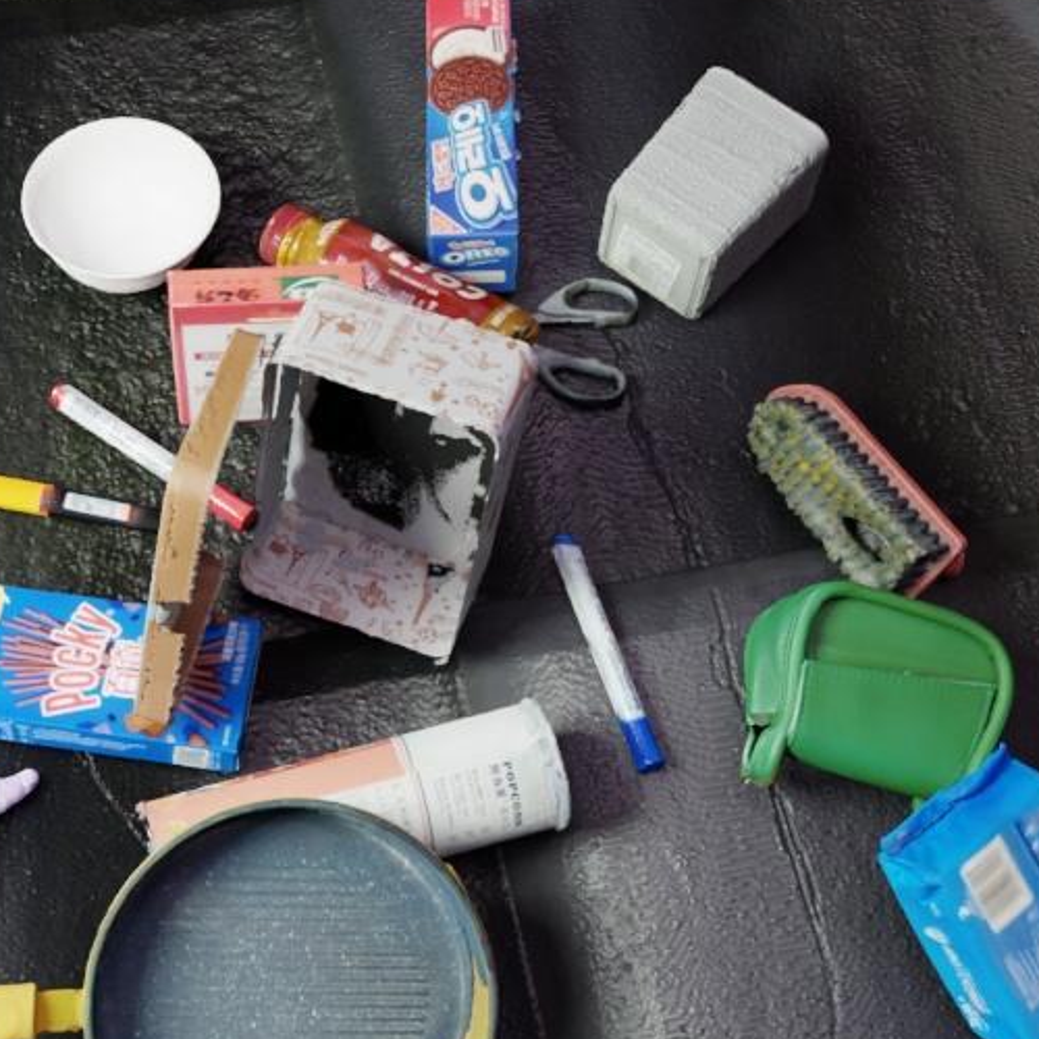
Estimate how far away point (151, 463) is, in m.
1.110
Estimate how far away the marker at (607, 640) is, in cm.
106.3
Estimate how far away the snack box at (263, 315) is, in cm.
109.2
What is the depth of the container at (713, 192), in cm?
116.6
